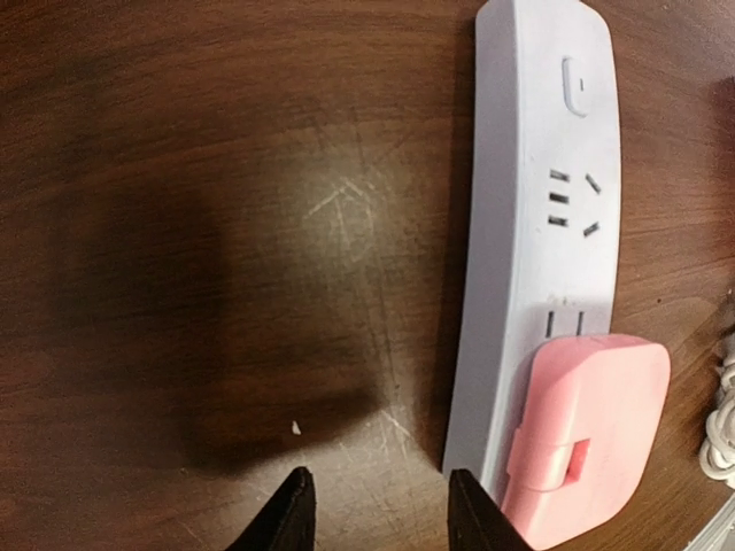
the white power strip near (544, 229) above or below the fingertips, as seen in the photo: Above
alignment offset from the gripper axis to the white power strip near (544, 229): Right by 4.3 cm / up by 6.1 cm
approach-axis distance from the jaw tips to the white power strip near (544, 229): 3.1 cm
